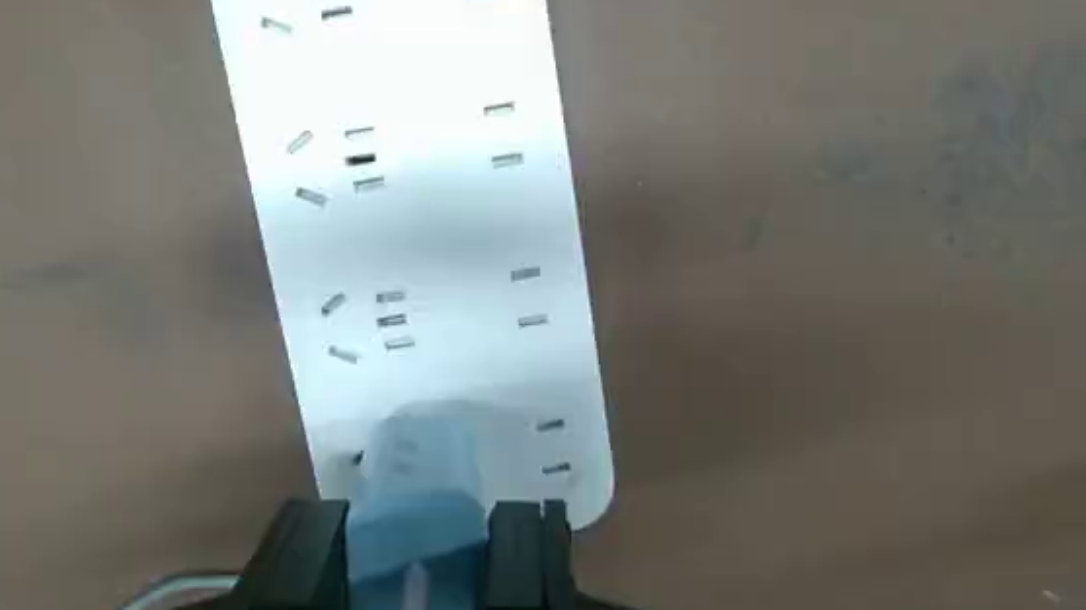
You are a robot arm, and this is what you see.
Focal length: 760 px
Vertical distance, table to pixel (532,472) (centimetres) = 2.4
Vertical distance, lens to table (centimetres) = 21.6
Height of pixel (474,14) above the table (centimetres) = 2.1
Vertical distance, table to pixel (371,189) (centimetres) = 2.3
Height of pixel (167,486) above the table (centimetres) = 0.0
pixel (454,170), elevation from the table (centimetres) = 2.3
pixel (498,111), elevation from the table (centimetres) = 2.2
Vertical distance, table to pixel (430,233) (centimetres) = 2.3
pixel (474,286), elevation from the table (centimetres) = 2.4
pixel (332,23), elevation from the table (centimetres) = 2.2
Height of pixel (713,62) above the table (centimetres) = 0.0
